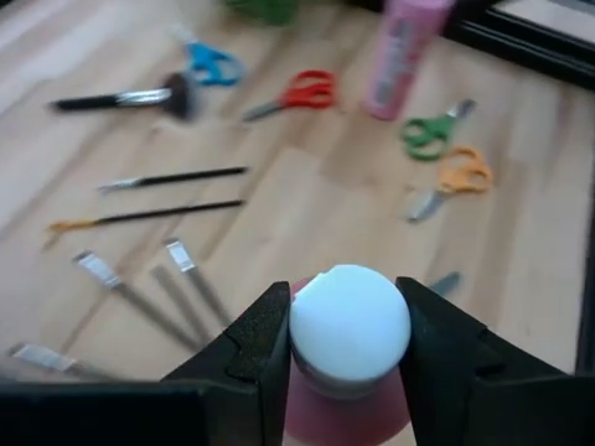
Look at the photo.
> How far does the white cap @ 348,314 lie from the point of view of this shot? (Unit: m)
0.086
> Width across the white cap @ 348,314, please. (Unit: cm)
2.8
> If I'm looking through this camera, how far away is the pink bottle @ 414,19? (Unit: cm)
35.4
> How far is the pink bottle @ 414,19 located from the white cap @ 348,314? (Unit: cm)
34.8
